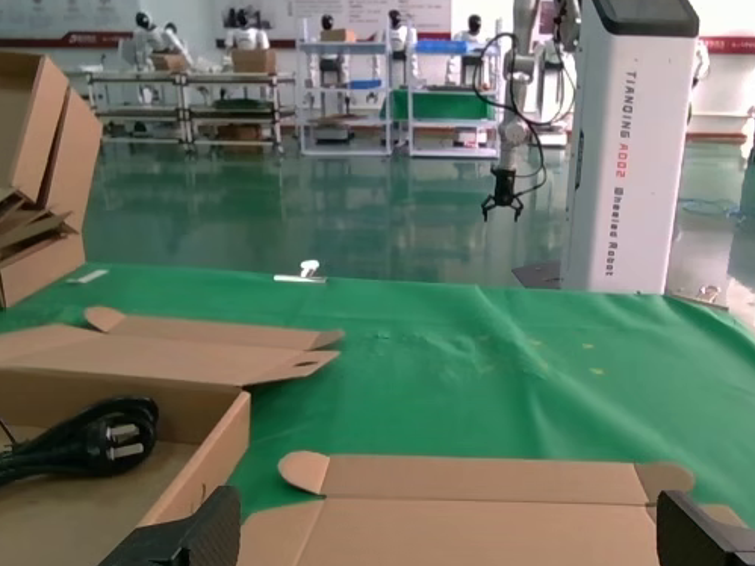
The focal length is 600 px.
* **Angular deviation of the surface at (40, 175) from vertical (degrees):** 3 degrees
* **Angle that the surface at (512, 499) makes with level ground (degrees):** 1 degree
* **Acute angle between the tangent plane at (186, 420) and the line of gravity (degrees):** 5 degrees
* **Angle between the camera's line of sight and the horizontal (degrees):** 20 degrees
